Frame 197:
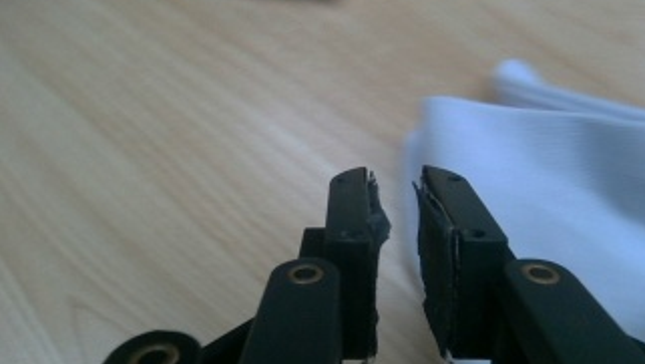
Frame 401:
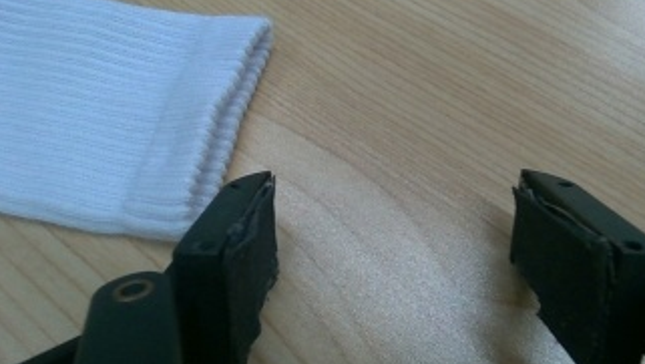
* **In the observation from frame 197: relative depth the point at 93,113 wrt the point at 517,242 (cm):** 6.9
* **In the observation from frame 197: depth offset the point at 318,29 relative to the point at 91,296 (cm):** 3.5
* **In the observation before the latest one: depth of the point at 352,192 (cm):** 9.3
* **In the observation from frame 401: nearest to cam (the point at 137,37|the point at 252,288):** point at 252,288
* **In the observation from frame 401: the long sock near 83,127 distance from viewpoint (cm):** 13.0
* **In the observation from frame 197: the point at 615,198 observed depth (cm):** 15.5
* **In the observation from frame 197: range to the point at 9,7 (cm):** 27.4
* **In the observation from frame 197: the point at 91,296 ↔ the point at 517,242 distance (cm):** 17.0
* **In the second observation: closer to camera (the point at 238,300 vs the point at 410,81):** point at 238,300
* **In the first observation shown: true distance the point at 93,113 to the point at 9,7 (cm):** 11.2
